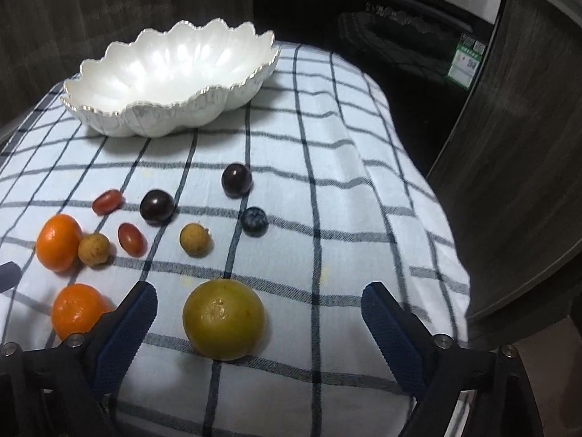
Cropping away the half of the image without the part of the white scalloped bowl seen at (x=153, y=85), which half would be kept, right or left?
left
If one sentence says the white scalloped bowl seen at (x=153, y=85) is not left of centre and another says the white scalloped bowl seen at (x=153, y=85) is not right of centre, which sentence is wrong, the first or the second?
the first
